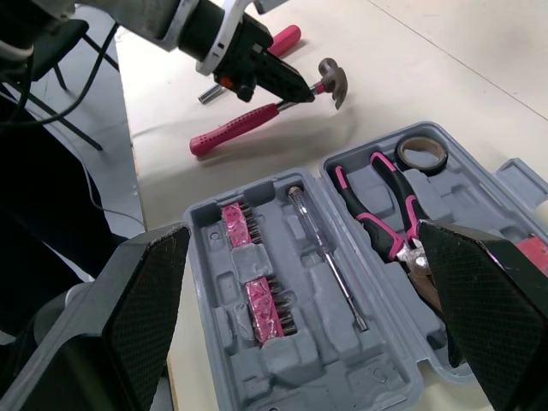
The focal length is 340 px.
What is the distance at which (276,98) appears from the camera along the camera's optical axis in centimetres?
40.1

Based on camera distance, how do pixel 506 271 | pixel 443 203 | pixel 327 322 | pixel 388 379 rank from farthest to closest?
pixel 443 203, pixel 327 322, pixel 388 379, pixel 506 271

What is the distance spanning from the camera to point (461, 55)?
1.287 ft

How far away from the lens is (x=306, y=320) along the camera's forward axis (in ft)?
0.766

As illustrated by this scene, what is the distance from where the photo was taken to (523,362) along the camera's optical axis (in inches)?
2.42

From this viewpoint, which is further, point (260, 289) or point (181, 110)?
point (181, 110)

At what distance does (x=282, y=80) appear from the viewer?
1.023ft

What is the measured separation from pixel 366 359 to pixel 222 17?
27.9 cm

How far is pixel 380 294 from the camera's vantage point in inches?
9.06

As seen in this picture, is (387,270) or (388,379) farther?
(387,270)

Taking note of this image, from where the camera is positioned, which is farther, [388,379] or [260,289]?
[260,289]

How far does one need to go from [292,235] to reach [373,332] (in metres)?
0.098

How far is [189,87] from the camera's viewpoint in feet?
1.470

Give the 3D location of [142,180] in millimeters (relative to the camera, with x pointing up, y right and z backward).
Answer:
(30, -144, -364)

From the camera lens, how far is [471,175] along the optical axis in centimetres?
27.5

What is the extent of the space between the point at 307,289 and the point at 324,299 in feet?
0.050

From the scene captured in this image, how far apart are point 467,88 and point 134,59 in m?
0.467

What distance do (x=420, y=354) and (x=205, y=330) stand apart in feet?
0.472

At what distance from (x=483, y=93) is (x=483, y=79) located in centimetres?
2.6

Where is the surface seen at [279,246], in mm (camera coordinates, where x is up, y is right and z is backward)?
(-31, 4, -274)

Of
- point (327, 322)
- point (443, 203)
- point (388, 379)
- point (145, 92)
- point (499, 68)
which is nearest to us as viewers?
point (388, 379)

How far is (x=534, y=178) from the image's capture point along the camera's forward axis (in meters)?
0.240

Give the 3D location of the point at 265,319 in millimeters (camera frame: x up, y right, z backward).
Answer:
(-78, -6, -234)
